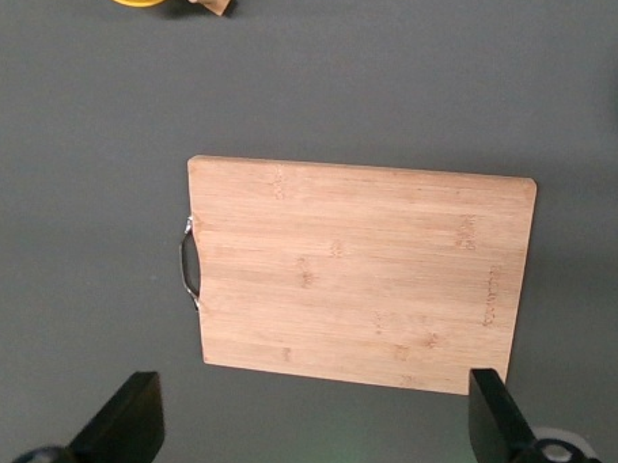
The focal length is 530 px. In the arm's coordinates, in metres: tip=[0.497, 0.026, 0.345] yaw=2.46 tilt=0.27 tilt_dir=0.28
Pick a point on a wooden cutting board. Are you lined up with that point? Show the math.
Wooden cutting board: at (359, 273)
Where the gripper would land: (396, 158)
Offset right in the picture ≈ -0.037 m
Offset up in the picture ≈ -0.115 m
Picture right, in the arm's axes = (cos(yaw), sin(yaw)) = (cos(2.46), sin(2.46)) = (-0.777, 0.630)
Picture up, in the arm's axes = (-sin(yaw), cos(yaw)) = (-0.630, -0.777)
Move = offset right · picture right + offset up · picture up = -0.037 · (-0.777, 0.630) + (-0.115) · (-0.630, -0.777) = (0.101, 0.066) m
Goal = tip + move = (0.497, 0.026) + (0.101, 0.066) = (0.598, 0.092) m
Length of the move = √(0.101² + 0.066²) = 0.121 m
Lined up (within 0.02 m)? 0.121 ≥ 0.02, so no
